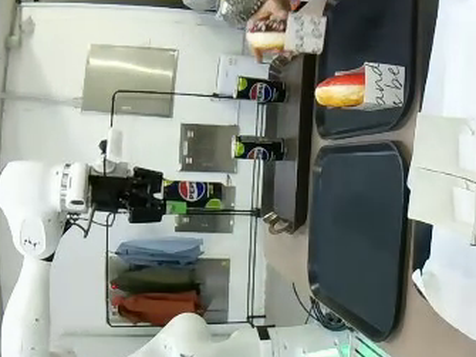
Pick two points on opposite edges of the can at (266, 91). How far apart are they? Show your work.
Actual size ≈ 9.6 cm
Edge pixels: (237, 87), (284, 94)
Size in pixels = √((284 − 237)² + (94 − 87)²) = 48 px
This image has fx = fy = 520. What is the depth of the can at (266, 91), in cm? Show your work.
Depth = focal length × actual size / size in pixels = 520 × 9.6 / 48 = 104.0 cm
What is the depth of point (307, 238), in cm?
94.0
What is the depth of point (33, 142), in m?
4.045
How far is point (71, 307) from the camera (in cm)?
438.2
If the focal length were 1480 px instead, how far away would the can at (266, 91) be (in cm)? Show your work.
Depth = focal length × actual size / size in pixels = 1480 × 9.6 / 48 = 296.0 cm
